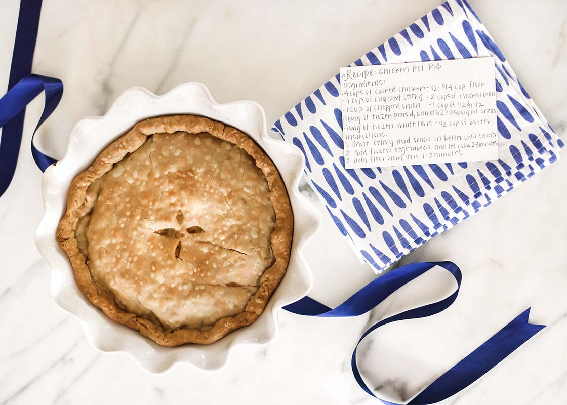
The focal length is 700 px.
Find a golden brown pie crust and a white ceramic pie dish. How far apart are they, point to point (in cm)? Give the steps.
Golden brown pie crust: at (83, 210), depth ≈ 67.6 cm
White ceramic pie dish: at (85, 155), depth ≈ 66.9 cm
Gap across the image ≈ 5.3 cm
Depth gap = 67.6 - 66.9 = 0.7 cm
Straight-line distance = √(gap across the image² + depth gap²) = √(5.3² + 0.7²) = 5.3 cm
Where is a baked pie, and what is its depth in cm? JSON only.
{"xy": [178, 229], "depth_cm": 66.6}
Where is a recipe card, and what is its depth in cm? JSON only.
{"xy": [419, 113], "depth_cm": 71.6}
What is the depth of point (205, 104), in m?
0.653
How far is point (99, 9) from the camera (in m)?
0.734
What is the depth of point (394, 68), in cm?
71.2
